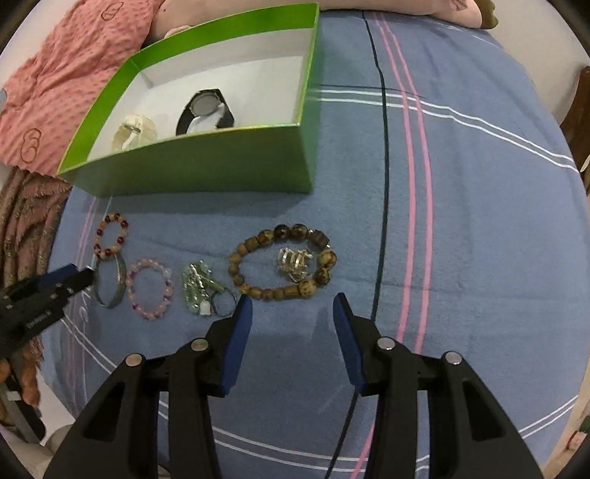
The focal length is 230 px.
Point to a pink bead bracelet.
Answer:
(149, 293)

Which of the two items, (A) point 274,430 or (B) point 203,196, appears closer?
(A) point 274,430

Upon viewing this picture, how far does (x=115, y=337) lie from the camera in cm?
16.5

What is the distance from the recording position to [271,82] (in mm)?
210

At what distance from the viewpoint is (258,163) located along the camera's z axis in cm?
13.7

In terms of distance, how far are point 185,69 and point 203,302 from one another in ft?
1.016

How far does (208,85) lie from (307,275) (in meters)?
0.253

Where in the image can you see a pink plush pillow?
[374,1]

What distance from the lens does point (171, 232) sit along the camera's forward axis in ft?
0.596

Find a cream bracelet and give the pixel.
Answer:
[134, 130]

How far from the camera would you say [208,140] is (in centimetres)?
11.4

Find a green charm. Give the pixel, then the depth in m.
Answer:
(199, 285), 0.160 m

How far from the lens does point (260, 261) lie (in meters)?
0.163

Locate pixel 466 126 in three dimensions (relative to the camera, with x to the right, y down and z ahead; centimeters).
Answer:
(17.0, -11.2, 16.5)

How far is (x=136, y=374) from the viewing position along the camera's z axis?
5.5 centimetres

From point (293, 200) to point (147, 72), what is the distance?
1.050 feet

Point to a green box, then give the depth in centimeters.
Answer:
(207, 168), 14.6 centimeters

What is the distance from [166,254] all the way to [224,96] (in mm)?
179

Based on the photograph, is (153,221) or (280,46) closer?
(153,221)

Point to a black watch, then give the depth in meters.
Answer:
(205,107), 0.198 meters

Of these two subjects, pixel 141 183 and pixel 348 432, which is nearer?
pixel 348 432

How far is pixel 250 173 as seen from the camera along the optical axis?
14.9 cm

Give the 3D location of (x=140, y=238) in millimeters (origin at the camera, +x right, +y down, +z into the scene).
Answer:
(-145, -1, 186)
